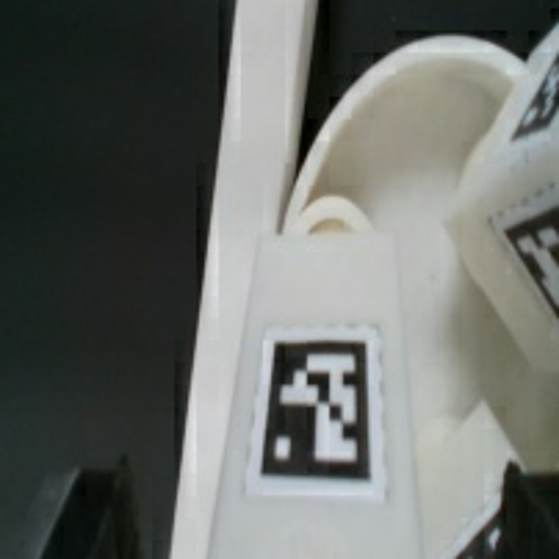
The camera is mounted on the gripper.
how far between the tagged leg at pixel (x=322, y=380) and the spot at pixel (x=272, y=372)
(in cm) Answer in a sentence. As the crow flies, the tagged leg at pixel (x=322, y=380) to the spot at pixel (x=272, y=372) is 1.1cm.
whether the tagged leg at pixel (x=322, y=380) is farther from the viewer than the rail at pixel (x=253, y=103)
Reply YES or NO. NO
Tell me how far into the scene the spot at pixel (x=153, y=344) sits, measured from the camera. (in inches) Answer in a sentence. In this image, the depth of the spot at pixel (x=153, y=344) is roughly 6.9in.
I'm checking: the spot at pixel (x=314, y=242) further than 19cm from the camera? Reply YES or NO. NO
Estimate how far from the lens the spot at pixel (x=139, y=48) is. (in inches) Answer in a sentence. In this image, the depth of the spot at pixel (x=139, y=48) is roughly 6.7in.
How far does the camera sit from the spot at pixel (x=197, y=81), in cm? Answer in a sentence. From where the picture was taken, the spot at pixel (x=197, y=81) is about 16.6cm away.
